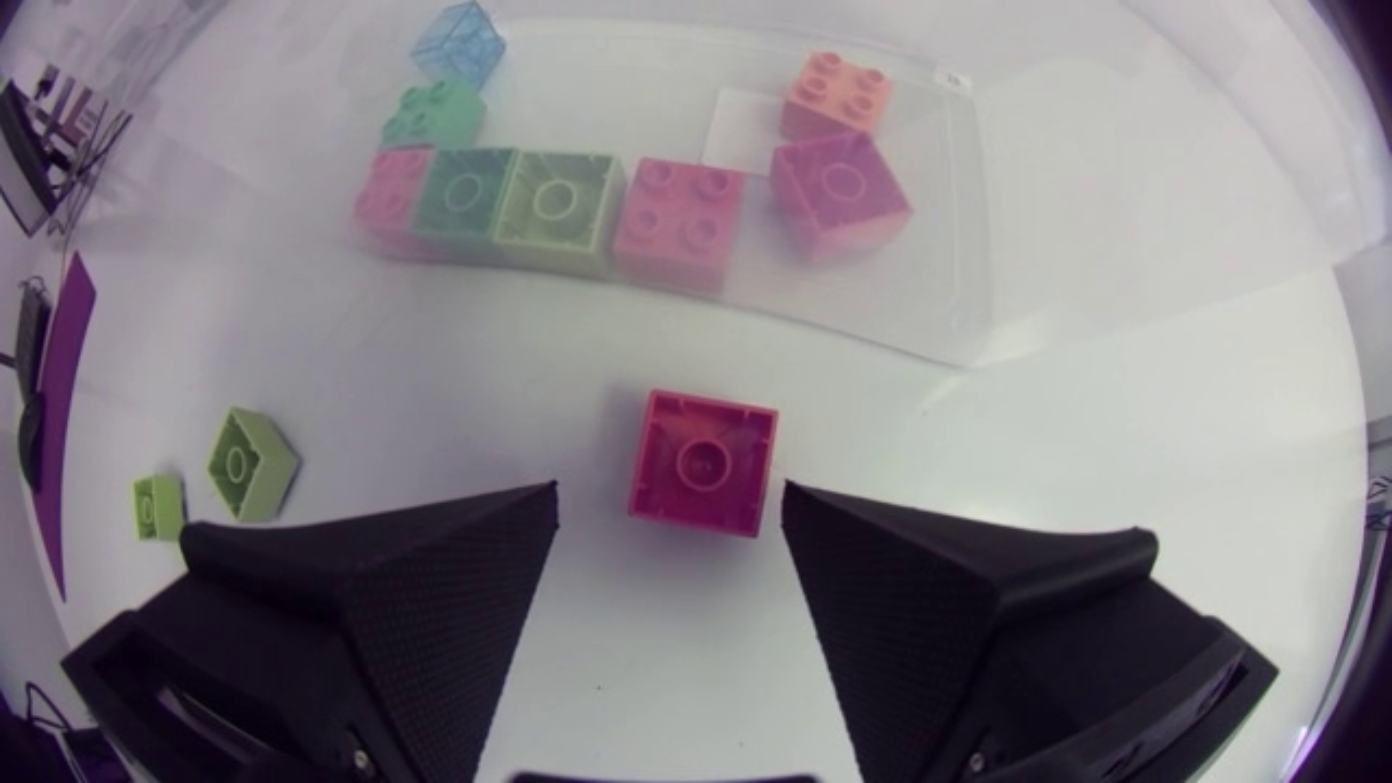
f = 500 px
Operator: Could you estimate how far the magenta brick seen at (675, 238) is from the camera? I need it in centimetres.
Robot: 13.3
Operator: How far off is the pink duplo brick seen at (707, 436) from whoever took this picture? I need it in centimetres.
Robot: 12.0
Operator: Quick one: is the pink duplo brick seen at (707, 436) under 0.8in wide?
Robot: no
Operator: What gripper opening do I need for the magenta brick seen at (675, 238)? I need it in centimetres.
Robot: 3.1
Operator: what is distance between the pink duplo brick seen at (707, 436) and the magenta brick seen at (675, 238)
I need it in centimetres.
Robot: 5.4
